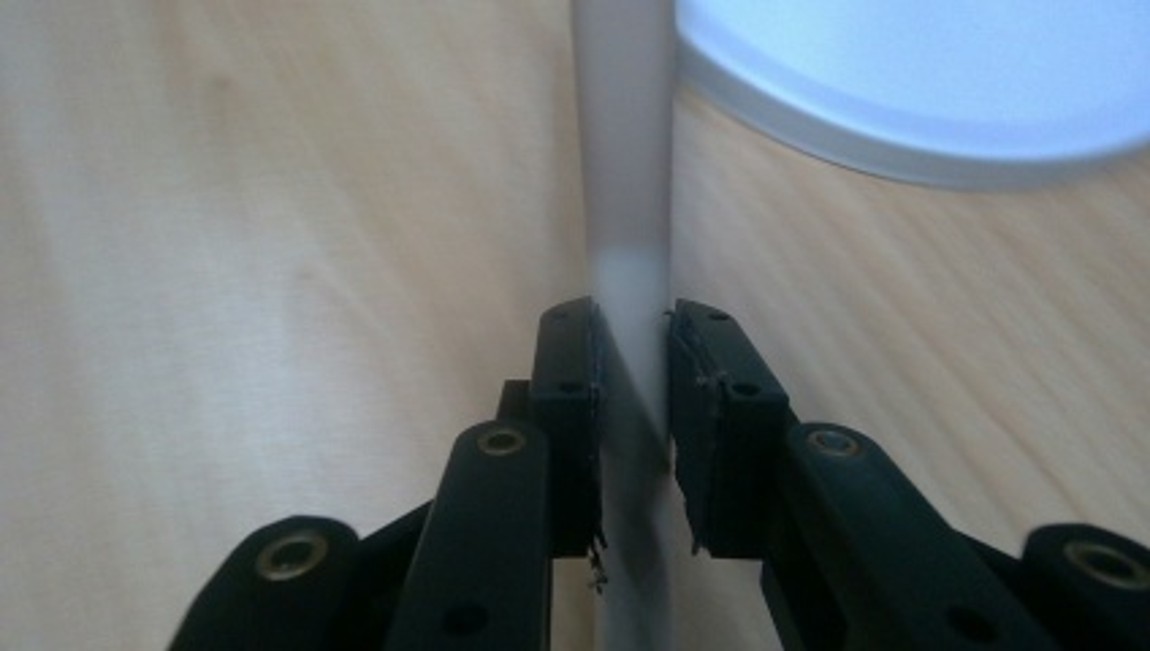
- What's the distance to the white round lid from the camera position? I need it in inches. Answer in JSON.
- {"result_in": 6}
